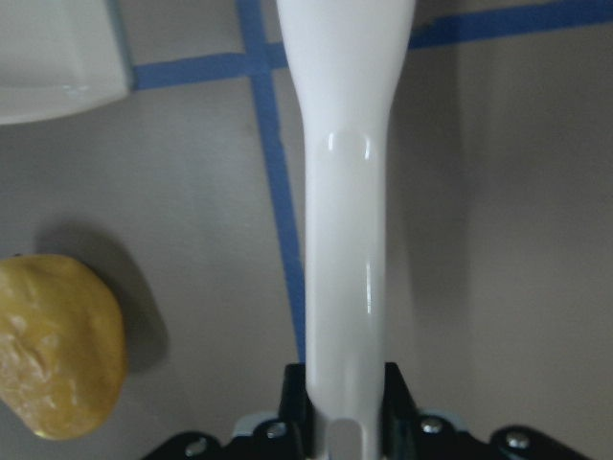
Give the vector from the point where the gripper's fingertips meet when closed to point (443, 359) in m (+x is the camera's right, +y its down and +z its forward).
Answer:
(0.056, 0.007, 0.064)

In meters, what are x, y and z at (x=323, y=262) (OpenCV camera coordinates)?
(0.003, 0.010, 0.123)

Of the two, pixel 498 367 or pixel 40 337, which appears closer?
pixel 40 337

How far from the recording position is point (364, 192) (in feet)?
0.394

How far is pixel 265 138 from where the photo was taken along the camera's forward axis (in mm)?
193

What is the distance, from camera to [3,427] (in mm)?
293

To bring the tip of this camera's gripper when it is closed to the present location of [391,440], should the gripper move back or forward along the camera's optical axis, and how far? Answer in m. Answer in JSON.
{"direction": "back", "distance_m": 0.028}

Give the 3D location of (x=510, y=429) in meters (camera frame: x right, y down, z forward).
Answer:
(0.049, 0.051, 0.110)

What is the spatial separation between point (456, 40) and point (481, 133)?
38mm

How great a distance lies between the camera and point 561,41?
164 mm

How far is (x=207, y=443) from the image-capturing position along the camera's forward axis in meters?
0.106

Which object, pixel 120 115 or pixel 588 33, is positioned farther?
pixel 120 115

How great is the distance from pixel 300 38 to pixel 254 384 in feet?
0.628

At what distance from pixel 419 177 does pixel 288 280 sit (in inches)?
3.14

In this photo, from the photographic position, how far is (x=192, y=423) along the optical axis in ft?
0.871

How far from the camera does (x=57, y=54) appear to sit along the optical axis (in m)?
0.190

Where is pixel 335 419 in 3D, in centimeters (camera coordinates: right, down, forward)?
(0.7, 5.5, 12.6)

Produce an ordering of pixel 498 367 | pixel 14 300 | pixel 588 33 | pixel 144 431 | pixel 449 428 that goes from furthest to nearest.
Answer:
pixel 144 431
pixel 498 367
pixel 14 300
pixel 588 33
pixel 449 428

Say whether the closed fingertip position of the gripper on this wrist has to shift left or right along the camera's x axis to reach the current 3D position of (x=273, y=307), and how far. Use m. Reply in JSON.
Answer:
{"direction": "left", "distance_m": 0.031}

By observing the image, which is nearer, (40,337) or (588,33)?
(588,33)

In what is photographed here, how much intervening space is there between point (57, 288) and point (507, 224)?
203 millimetres

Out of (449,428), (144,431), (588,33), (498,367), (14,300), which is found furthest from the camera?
(144,431)

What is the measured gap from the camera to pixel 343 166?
11.9cm

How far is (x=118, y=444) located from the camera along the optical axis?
28.2 centimetres

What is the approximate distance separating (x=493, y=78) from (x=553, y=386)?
15.4 centimetres

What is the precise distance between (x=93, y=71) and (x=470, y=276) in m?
0.191

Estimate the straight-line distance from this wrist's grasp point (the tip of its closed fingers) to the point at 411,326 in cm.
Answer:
7.1
